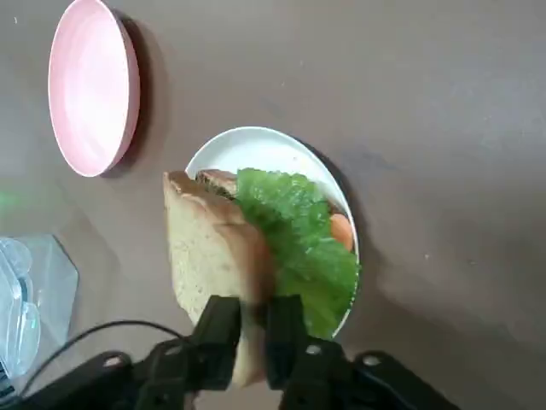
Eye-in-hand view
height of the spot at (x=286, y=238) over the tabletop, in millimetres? 43 millimetres.
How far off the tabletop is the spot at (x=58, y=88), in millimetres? 21 millimetres.
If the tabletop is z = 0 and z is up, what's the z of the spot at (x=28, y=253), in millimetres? 52 millimetres.
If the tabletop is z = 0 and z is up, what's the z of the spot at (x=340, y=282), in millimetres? 39 millimetres.
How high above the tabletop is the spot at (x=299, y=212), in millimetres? 34 millimetres.
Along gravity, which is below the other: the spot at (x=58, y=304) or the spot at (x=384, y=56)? The spot at (x=384, y=56).
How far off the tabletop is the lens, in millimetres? 211 millimetres.
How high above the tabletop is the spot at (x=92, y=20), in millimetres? 16 millimetres.
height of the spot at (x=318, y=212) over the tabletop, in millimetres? 30 millimetres.
